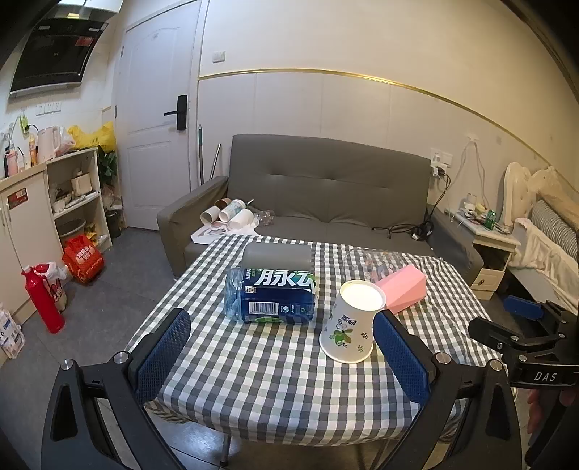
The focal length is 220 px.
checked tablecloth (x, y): (253, 365)
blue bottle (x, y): (271, 295)
